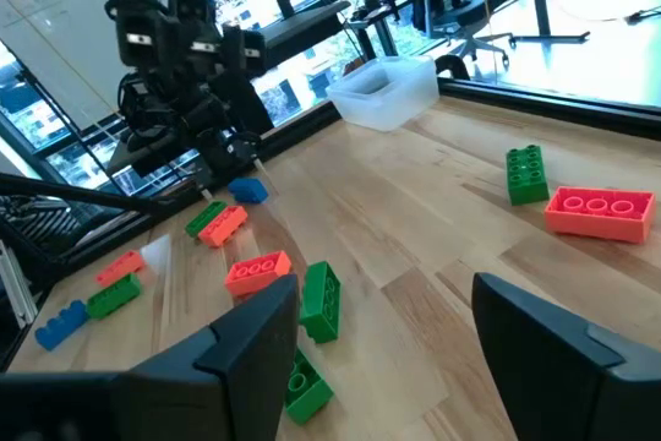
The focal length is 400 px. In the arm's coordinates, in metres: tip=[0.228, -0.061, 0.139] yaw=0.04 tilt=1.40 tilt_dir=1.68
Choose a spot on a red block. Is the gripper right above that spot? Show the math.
Red block: pixel (253, 273)
Where the gripper would land: below the picture
Error right in the picture ≈ -0.172 m
Error up in the picture ≈ 0.232 m
Picture right, in the arm's axes = (cos(yaw), sin(yaw)) = (cos(0.04), sin(0.04)) = (0.999, 0.040)
Picture up, in the arm's axes = (-sin(yaw), cos(yaw)) = (-0.040, 0.999)
Move = error right * picture right + error up * picture up = -0.172 * (0.999, 0.040) + 0.232 * (-0.040, 0.999) = (-0.181, 0.225) m
New position = tip + move = (0.228, -0.061) + (-0.181, 0.225) = (0.047, 0.164) m
Distance to move = sqrt((-0.181)^2 + 0.225^2) = 0.289 m
Lined up (within 0.02 m)? 0.289 >= 0.02, so no
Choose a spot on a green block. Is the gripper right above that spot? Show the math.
Green block: pixel (529, 190)
Where the gripper would land: below the picture
Error right in the picture ≈ 0.099 m
Error up in the picture ≈ 0.226 m
Picture right, in the arm's axes = (cos(yaw), sin(yaw)) = (cos(0.04), sin(0.04)) = (0.999, 0.040)
Picture up, in the arm's axes = (-sin(yaw), cos(yaw)) = (-0.040, 0.999)
Move = error right * picture right + error up * picture up = 0.099 * (0.999, 0.040) + 0.226 * (-0.040, 0.999) = (0.090, 0.230) m
New position = tip + move = (0.228, -0.061) + (0.090, 0.230) = (0.318, 0.169) m
Distance to move = sqrt(0.090^2 + 0.230^2) = 0.247 m
Lined up (within 0.02 m)? 0.247 >= 0.02, so no
